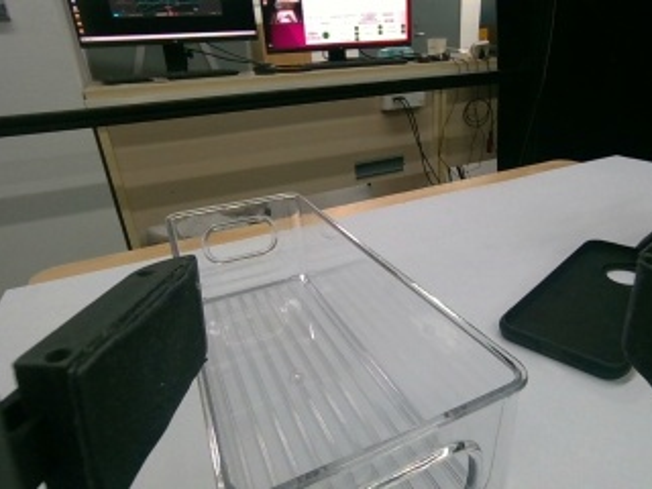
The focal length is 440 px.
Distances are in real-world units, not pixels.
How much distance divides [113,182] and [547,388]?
4.542 feet

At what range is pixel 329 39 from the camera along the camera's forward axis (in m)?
1.802

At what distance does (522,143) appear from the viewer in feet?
4.935

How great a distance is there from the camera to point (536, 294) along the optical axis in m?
0.308

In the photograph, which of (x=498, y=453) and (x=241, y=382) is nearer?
(x=498, y=453)

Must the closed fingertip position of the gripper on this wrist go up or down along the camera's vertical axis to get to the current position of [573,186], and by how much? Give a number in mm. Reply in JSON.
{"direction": "up", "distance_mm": 82}

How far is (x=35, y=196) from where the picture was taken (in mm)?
1283

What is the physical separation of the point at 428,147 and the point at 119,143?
43.30 inches

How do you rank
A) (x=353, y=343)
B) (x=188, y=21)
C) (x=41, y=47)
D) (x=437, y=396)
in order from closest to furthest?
1. (x=437, y=396)
2. (x=353, y=343)
3. (x=41, y=47)
4. (x=188, y=21)

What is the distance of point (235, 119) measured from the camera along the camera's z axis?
1445mm

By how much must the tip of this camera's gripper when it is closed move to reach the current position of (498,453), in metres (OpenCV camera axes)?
(0.037, 0.062, 0.029)

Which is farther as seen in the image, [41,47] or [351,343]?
[41,47]

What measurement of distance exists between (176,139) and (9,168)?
0.427m

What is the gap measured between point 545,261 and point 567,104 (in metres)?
1.353

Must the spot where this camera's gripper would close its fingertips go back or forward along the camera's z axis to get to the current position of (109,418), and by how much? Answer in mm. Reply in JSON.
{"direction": "back", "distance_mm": 47}

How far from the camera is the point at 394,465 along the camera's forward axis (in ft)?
0.413

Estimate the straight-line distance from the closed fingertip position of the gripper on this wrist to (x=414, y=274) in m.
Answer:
0.263

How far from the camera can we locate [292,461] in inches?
8.20

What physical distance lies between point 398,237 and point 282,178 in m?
1.178

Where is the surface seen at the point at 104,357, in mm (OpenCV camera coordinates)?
(-30, 16, 64)

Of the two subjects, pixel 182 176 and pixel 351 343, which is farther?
pixel 182 176

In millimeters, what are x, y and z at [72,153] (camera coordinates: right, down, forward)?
(-695, -251, 1281)

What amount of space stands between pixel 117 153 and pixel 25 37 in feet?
1.119

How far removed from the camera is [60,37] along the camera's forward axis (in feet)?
3.877

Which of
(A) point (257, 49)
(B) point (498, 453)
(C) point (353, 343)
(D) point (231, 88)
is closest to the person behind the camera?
(B) point (498, 453)

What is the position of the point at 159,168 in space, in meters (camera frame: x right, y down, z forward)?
(-0.509, -0.237, 1.416)

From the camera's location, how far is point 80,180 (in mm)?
1312
